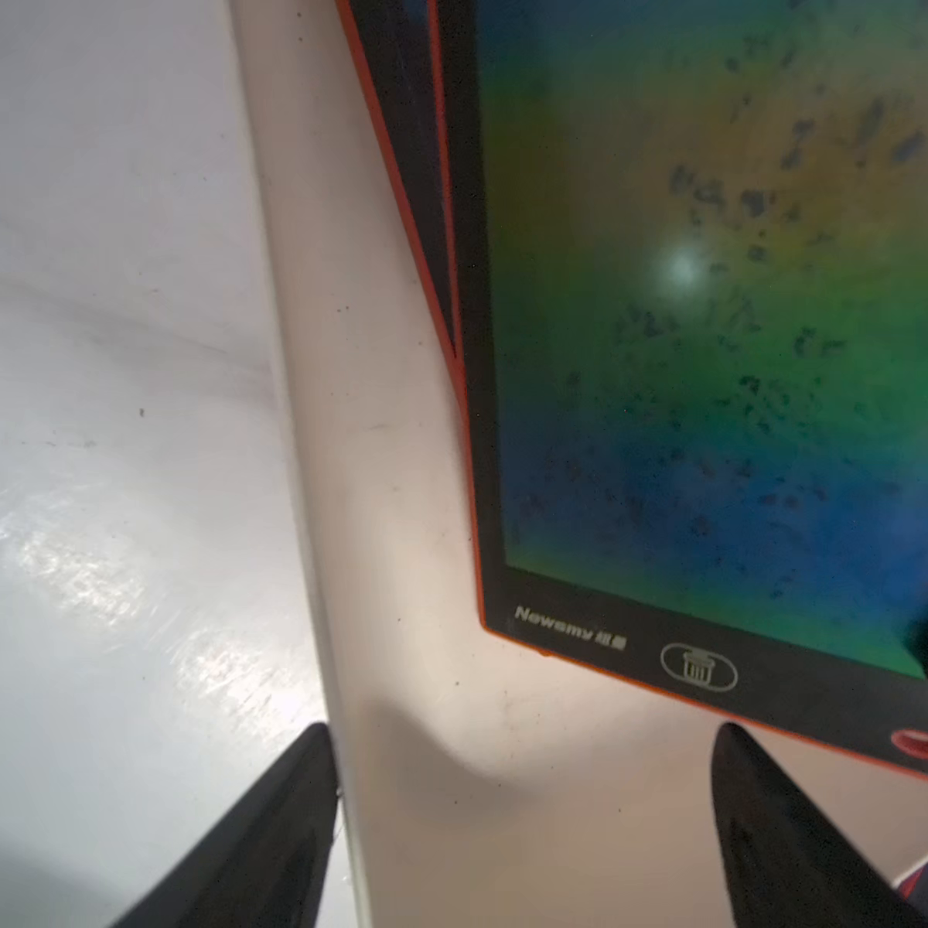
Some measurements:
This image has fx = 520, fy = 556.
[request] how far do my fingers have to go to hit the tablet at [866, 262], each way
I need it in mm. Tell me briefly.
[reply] You'd move 60 millimetres right, 75 millimetres up and 36 millimetres forward.
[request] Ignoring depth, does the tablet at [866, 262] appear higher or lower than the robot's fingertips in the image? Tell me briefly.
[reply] The tablet at [866, 262] is higher in the image.
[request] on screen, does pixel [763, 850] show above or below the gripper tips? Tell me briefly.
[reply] Pixel [763, 850] appears below the gripper tips in the image.
